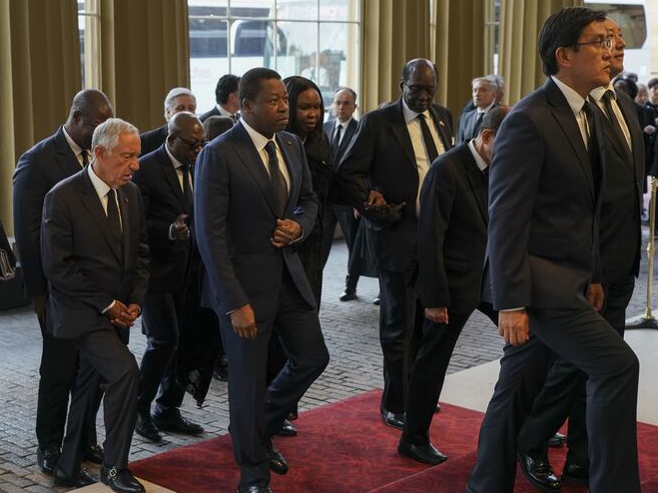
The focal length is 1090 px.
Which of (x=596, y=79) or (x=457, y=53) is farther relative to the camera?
(x=457, y=53)

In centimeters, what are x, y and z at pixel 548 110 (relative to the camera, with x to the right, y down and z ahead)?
(81, -50, 404)

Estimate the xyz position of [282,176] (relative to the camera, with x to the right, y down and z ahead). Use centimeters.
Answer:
(-20, -30, 467)

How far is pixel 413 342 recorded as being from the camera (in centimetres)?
561

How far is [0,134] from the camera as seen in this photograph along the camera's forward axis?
9.21 metres

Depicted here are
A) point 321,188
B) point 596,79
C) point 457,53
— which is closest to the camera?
point 596,79

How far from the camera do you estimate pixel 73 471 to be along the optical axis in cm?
494

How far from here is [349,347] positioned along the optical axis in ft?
25.6

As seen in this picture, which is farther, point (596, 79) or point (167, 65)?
point (167, 65)

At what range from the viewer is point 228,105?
787cm

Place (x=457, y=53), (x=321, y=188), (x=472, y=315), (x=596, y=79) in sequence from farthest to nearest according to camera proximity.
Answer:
(x=457, y=53), (x=472, y=315), (x=321, y=188), (x=596, y=79)

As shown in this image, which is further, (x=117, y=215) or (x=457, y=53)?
(x=457, y=53)

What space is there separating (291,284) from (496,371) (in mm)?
2768

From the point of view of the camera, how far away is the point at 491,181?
4.08 metres

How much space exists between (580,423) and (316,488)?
1.22 meters

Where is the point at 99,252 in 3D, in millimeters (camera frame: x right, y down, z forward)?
(-1006, 28, 4737)

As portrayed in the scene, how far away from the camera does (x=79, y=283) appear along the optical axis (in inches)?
184

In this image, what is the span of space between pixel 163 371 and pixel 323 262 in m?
1.32

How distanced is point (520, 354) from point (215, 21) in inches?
343

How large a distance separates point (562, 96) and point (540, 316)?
2.73 ft

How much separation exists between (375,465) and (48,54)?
5554mm

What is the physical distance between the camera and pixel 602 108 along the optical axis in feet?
15.1

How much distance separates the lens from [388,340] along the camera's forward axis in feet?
18.7
